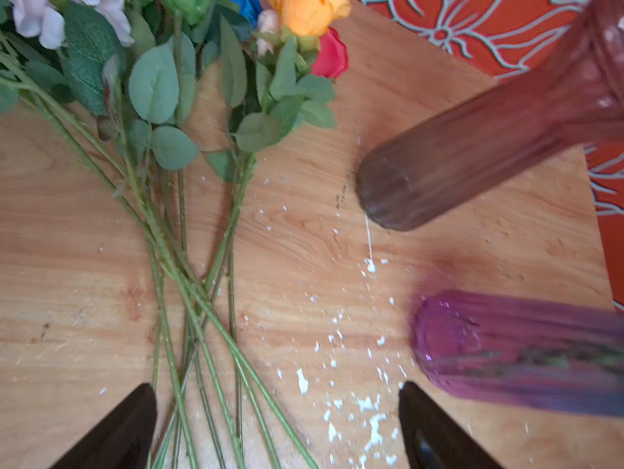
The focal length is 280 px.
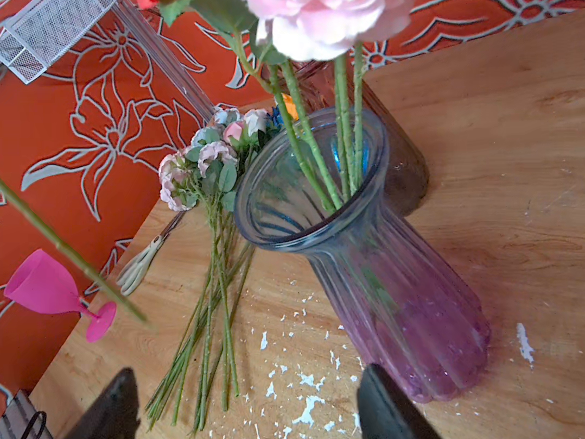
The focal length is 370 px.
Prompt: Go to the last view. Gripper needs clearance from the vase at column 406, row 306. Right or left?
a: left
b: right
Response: a

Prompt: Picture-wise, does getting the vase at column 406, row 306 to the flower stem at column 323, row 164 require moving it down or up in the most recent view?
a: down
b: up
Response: b

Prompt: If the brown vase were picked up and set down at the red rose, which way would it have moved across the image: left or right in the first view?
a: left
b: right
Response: a

